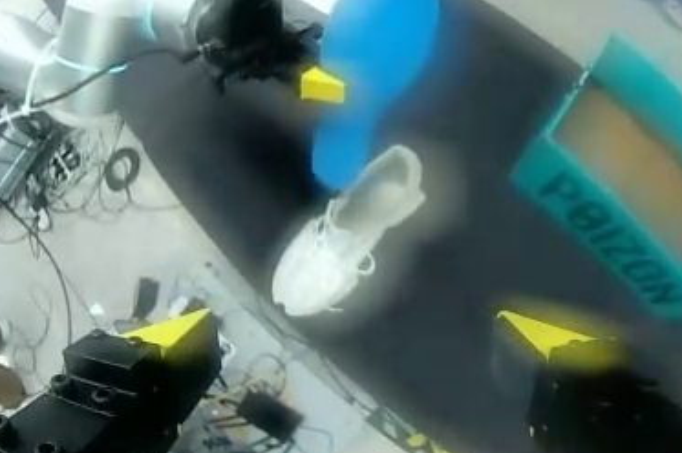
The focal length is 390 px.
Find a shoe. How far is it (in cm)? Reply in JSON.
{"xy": [326, 260], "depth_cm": 49.0}
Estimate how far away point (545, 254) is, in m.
0.563
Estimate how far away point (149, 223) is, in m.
1.402
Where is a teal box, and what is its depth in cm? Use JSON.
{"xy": [651, 278], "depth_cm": 45.7}
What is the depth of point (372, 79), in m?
0.317
